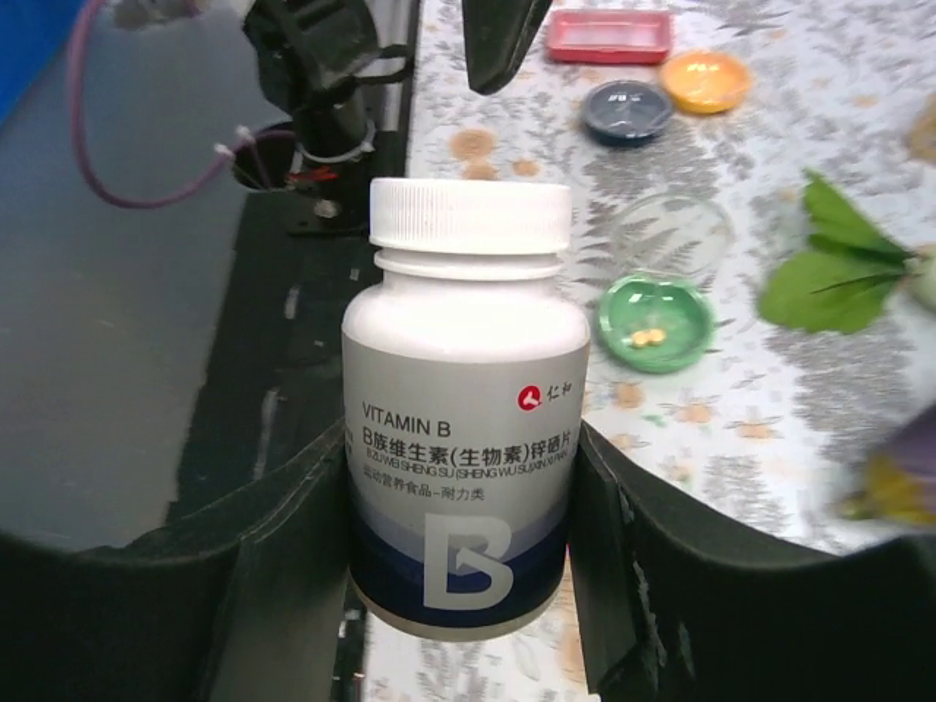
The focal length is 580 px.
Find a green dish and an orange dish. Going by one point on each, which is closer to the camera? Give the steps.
Green dish: pixel (629, 300), depth ≈ 39.1 cm
Orange dish: pixel (705, 81), depth ≈ 49.6 cm
Comparison: 39.1 < 49.6
Answer: green dish
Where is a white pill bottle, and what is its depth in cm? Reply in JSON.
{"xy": [465, 424], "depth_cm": 10.0}
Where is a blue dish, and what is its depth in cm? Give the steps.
Position in the image: (628, 110)
Edge pixels: (581, 113), (672, 113)
Apparent size = 672 − 581 = 91 px
Actual size ≈ 7.4 cm
Distance from the camera = focal length × actual size / apparent size = 580 × 7.4 / 91 = 47.2 cm
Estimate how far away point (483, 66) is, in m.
0.15
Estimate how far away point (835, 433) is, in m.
0.34
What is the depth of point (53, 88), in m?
0.60
